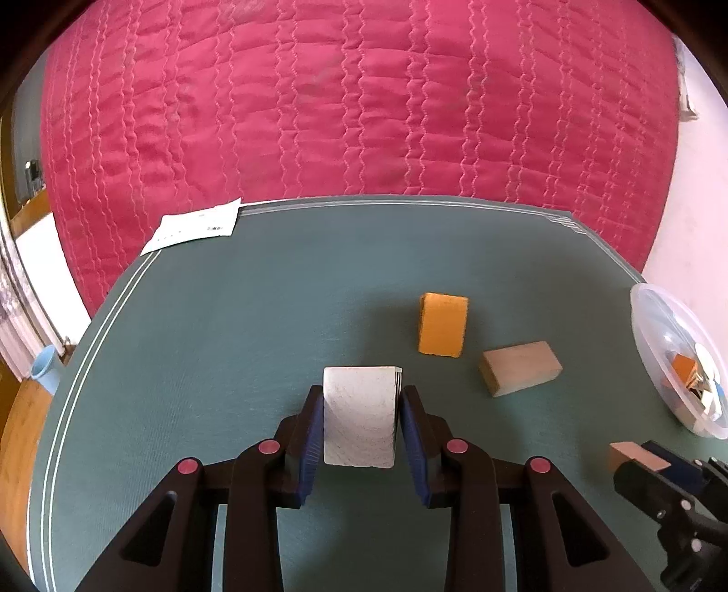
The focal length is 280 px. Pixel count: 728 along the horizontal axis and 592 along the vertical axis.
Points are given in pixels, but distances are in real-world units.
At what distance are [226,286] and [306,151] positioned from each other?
0.27m

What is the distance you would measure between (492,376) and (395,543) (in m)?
0.11

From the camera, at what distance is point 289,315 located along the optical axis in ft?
0.70

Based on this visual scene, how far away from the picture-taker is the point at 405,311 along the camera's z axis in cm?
22.1

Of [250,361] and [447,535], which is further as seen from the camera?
[250,361]

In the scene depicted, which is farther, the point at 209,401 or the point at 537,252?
the point at 537,252

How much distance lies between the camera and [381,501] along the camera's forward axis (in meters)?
0.12

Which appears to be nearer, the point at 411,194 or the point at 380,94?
the point at 380,94

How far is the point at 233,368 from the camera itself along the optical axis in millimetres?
176

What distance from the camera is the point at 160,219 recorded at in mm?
391

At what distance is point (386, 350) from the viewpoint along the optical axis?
19.1 centimetres

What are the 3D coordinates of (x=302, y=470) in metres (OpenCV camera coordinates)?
(-0.019, 0.046, 0.075)

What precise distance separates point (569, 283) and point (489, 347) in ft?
0.58

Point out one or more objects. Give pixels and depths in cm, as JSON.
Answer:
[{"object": "orange block", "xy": [442, 324], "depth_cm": 18.6}, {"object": "green mat", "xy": [228, 346], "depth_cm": 18.9}]

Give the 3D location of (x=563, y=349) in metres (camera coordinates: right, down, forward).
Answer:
(0.166, 0.025, 0.192)

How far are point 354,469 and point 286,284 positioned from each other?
16.9 centimetres

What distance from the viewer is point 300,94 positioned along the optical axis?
0.31 meters

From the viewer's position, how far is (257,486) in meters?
0.06
